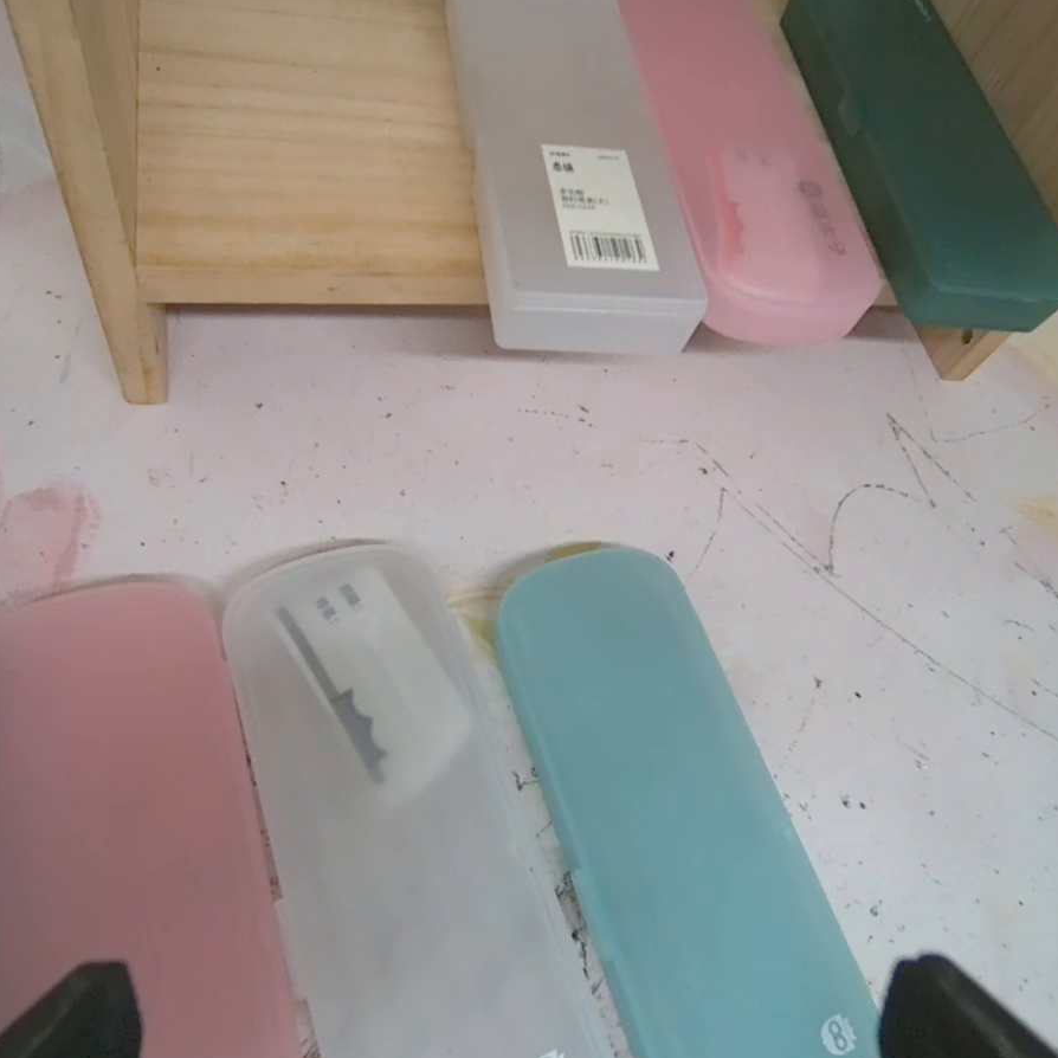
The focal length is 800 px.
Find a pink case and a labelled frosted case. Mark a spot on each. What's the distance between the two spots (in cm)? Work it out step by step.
Pink case: pixel (111, 842), depth ~ 22.3 cm
Labelled frosted case: pixel (466, 1053), depth ~ 22.1 cm
Gap in the image plane ~ 11.3 cm
Depth gap = 22.3 - 22.1 = 0.2 cm
Total distance = sqrt(gap in the image plane**2 + depth gap**2) = sqrt(11.3**2 + 0.2**2) = 11.3 cm
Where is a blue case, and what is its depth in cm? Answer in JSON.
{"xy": [742, 999], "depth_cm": 24.4}
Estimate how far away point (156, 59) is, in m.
0.298
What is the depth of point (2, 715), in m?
0.232
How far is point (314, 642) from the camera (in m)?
0.264
